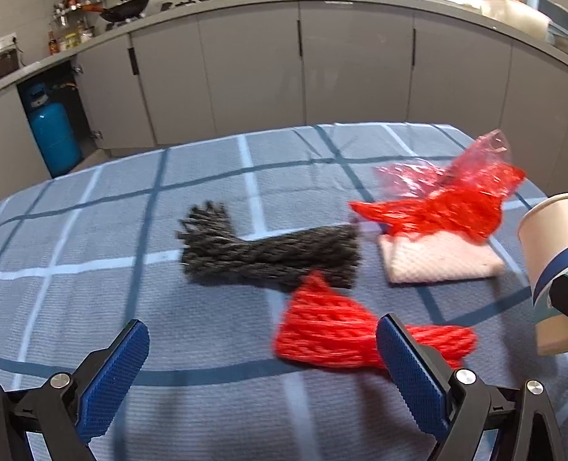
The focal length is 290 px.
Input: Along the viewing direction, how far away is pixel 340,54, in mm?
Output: 927 millimeters
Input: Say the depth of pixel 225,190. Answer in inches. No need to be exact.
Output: 11 inches
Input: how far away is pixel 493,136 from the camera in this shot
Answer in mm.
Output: 154 millimeters
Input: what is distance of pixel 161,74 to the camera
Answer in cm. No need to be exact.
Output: 113 centimeters
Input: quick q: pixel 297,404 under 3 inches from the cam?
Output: no
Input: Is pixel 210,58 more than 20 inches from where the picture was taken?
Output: yes
